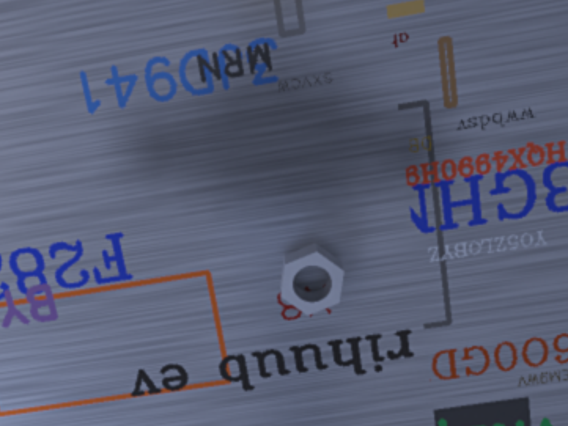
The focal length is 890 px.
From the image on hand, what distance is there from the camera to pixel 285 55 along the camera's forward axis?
23.5cm

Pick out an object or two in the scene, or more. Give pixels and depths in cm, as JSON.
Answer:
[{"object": "nut", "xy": [318, 296], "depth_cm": 24.7}]

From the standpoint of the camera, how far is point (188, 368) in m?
0.257

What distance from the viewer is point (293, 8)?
232 mm

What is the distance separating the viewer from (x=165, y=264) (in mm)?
249

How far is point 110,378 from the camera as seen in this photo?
0.844 feet
